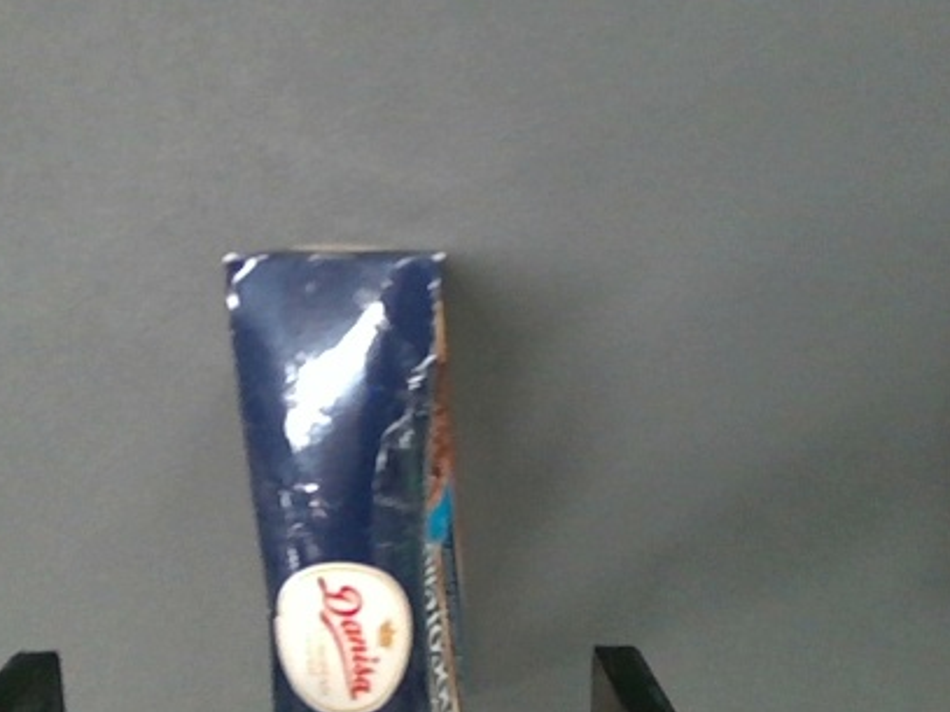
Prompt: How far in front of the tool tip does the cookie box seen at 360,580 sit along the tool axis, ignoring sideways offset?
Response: Still 2.0 cm.

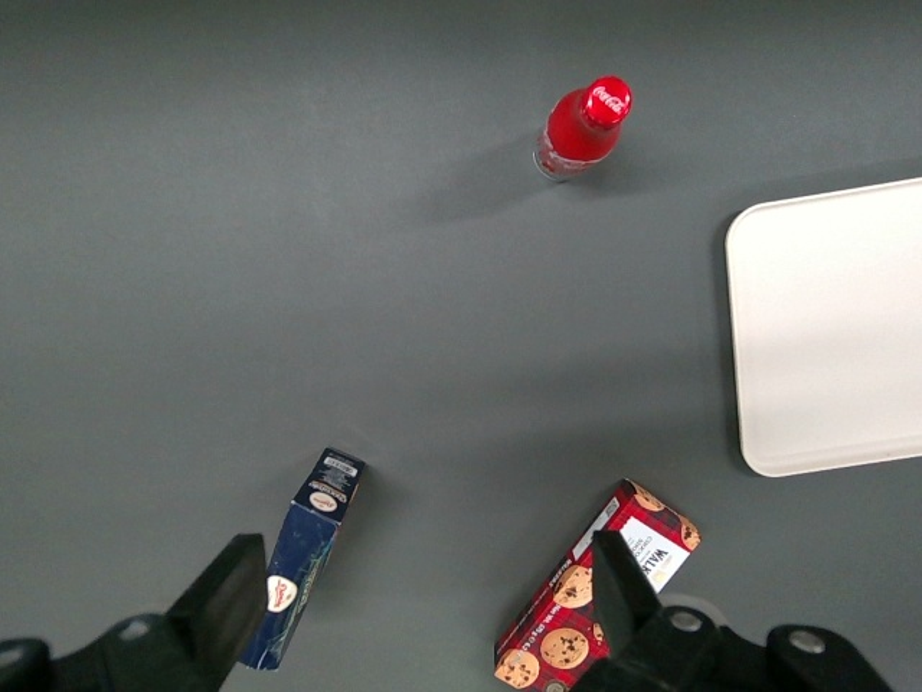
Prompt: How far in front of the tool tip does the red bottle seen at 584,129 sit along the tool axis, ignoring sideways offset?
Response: Still 21.1 cm.

